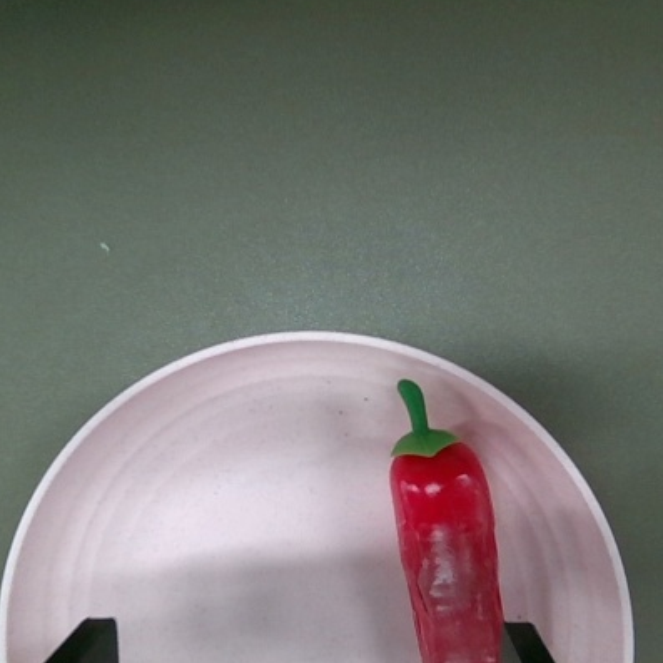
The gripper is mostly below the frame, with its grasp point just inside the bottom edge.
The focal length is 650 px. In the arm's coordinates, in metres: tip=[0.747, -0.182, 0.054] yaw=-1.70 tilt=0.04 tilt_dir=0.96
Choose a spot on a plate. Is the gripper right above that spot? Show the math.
Plate: pixel (211, 515)
Spot straight below the gripper: (328, 560)
Error right in the picture ≈ -0.039 m
Error up in the picture ≈ 0.016 m
Picture right, in the arm's axes = (cos(yaw), sin(yaw)) = (cos(-1.70), sin(-1.70)) = (-0.129, -0.992)
Picture up, in the arm's axes = (-sin(yaw), cos(yaw)) = (0.992, -0.129)
Move = error right × picture right + error up × picture up = -0.039 × (-0.129, -0.992) + 0.016 × (0.992, -0.129) = (0.021, 0.037) m
Goal = tip + move = (0.747, -0.182) + (0.021, 0.037) = (0.768, -0.145) m
Distance to move = √(0.021² + 0.037²) = 0.043 m
Lined up (within 0.02 m)? 0.043 ≥ 0.02, so no
